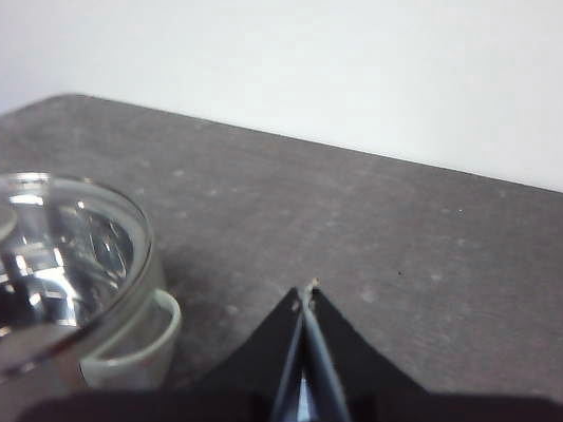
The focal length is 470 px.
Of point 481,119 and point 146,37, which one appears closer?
point 481,119

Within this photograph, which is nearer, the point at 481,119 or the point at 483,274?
the point at 483,274

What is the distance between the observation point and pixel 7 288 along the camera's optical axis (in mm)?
437

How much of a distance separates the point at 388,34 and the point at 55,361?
61.4 cm

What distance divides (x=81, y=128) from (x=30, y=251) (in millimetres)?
498

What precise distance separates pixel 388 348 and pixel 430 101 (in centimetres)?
42.0

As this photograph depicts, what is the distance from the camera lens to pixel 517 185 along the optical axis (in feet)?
2.316

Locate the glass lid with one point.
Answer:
[48, 263]

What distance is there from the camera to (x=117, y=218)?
1.360 ft

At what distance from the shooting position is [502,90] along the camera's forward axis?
2.176ft

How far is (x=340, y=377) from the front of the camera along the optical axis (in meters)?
0.084

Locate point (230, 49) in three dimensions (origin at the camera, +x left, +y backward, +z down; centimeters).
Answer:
(8.7, -82.7, -28.0)

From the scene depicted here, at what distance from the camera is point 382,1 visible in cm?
68.0

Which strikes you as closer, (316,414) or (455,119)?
(316,414)

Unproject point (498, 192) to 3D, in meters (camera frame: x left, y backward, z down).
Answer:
(-0.318, -0.687, -0.027)

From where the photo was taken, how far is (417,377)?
42.3 cm

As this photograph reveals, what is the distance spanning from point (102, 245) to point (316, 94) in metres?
0.482

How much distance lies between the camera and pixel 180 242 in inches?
23.18
